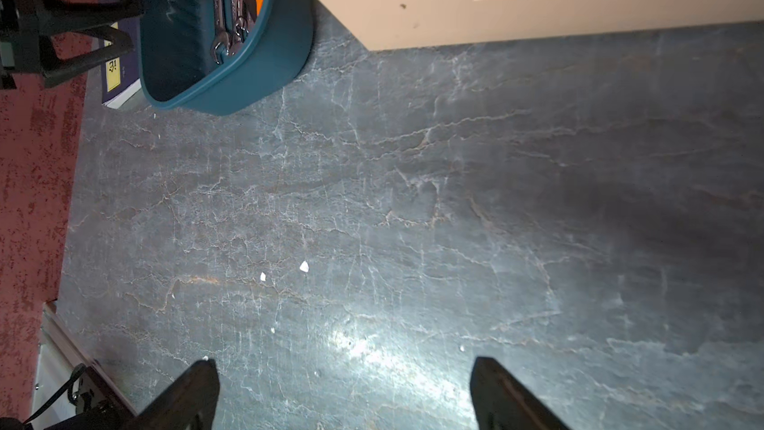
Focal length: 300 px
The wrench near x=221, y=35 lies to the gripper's left.
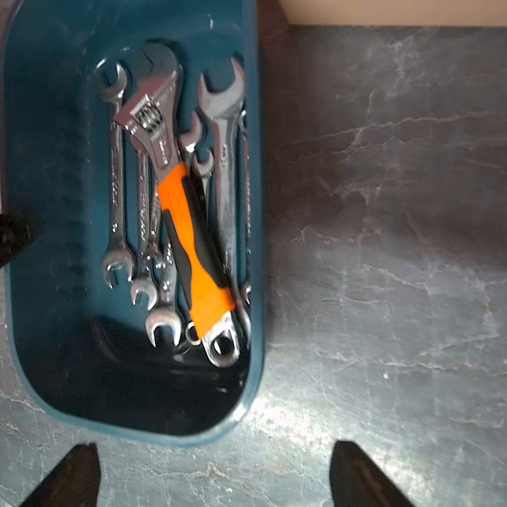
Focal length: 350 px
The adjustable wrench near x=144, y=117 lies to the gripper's left.
